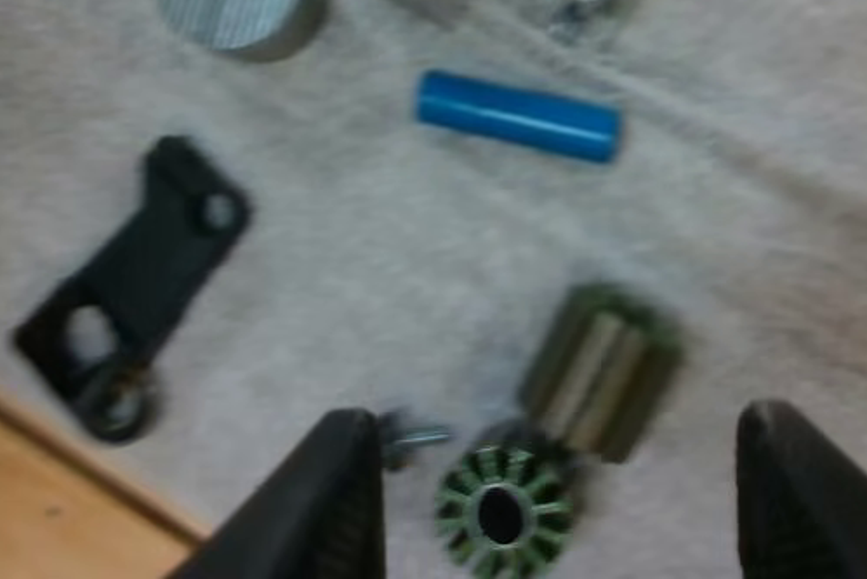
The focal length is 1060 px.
(1) How long is the blue cylinder please? Measure in cm.
Solution: 6.6
(2) Measure the width of the blue cylinder from the image. Measure in cm.
Solution: 1.7
